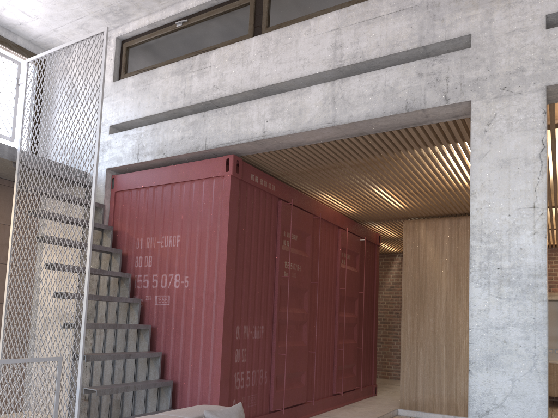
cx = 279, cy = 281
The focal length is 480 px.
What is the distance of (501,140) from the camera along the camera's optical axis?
12.1 feet

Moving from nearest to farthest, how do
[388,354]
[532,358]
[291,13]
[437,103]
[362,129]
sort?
[532,358] → [437,103] → [362,129] → [291,13] → [388,354]

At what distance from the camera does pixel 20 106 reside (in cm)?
649

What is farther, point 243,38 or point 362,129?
point 243,38

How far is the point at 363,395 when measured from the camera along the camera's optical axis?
852 cm

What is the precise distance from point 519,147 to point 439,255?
4.17 metres

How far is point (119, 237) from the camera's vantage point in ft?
19.5

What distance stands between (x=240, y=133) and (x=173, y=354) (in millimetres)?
2507

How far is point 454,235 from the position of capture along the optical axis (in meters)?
7.57

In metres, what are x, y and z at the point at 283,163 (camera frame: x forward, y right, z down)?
(5.55, 0.05, -1.36)

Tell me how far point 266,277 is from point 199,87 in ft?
7.50

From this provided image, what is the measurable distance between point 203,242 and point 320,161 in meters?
1.61

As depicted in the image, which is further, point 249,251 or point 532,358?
point 249,251

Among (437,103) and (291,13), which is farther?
(291,13)

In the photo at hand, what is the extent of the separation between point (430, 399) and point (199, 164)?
5045 millimetres

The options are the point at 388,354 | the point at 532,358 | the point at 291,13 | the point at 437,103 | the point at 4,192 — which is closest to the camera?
the point at 532,358

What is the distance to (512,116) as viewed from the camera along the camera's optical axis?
3648 millimetres

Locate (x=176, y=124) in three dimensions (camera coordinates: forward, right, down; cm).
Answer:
(547, -117, -179)

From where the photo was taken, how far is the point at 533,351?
343 cm

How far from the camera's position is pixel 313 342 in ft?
22.5

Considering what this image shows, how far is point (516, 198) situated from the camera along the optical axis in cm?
358

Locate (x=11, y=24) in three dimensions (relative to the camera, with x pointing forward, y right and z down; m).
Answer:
(6.20, -3.47, -3.34)

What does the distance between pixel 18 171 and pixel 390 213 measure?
534 centimetres
